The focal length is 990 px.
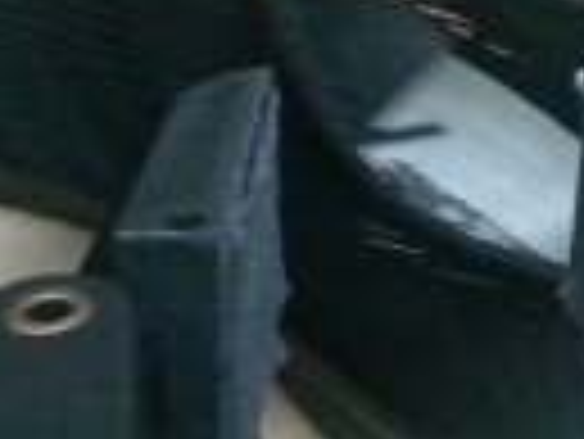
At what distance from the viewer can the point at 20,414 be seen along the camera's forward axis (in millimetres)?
64

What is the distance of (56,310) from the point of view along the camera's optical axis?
2.99 inches

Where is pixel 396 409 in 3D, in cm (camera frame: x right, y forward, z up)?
(2.0, 18.8, -3.5)

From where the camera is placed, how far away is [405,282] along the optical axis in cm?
17.4

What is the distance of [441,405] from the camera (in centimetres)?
18.3

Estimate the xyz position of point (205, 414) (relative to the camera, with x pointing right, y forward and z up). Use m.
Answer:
(-0.007, 0.079, -0.015)

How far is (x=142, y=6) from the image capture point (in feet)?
0.598

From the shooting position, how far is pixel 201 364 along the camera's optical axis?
0.256 feet

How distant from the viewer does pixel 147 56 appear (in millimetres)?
186

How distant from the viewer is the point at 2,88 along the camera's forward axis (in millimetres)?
199

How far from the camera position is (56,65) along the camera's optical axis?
0.193 meters

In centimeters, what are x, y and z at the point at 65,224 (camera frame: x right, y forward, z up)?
(-5.1, 22.9, -0.1)
